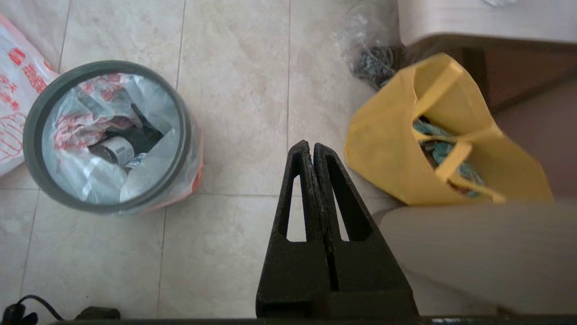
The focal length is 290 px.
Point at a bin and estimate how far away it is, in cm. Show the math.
Position in the image: (40, 113)
Opposite edges: (101, 61), (121, 214)
Apparent span = √((121 − 101)² + (214 − 61)²) = 154 px
Real span ≈ 26.2 cm
Depth = focal length × real span / apparent span = 290 × 26.2 / 154 = 49.3 cm
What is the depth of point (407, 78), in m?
0.503
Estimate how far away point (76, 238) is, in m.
0.700
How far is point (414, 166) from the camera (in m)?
0.533
